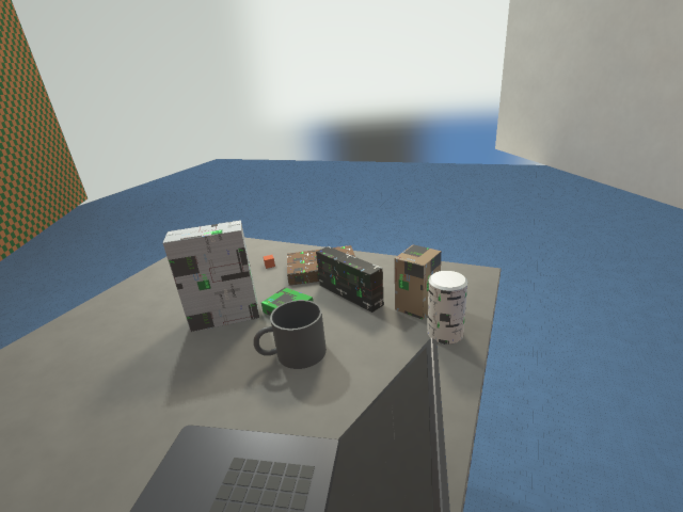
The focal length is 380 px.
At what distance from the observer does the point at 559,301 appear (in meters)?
2.117

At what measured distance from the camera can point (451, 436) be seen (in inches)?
20.77

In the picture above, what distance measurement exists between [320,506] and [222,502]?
0.389ft

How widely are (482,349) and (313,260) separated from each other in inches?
18.35

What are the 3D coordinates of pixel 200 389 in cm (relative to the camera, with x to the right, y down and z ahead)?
(-23.8, 22.6, 64.5)

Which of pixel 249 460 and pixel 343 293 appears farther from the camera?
pixel 343 293

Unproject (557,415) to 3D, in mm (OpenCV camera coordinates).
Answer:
(824, 608, 1460)

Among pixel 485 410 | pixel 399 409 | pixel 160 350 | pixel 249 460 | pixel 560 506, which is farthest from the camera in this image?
pixel 485 410

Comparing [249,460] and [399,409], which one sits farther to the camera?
[249,460]

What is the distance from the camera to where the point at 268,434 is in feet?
1.772

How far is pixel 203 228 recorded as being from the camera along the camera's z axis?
0.753 meters

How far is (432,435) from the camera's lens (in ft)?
1.043

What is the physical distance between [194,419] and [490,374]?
4.650 feet

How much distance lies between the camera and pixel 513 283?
7.611 ft

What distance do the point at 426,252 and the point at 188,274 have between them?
46.9 cm

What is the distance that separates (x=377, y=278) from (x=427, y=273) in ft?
0.343

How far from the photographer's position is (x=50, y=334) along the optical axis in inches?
32.59

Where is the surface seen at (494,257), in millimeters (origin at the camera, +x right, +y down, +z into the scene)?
(1052, 11, 2631)

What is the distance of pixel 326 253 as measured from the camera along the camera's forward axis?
868mm

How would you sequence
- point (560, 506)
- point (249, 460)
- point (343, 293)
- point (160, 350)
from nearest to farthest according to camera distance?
point (249, 460), point (160, 350), point (343, 293), point (560, 506)

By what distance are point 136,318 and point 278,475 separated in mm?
550

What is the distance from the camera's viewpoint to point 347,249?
3.363 ft
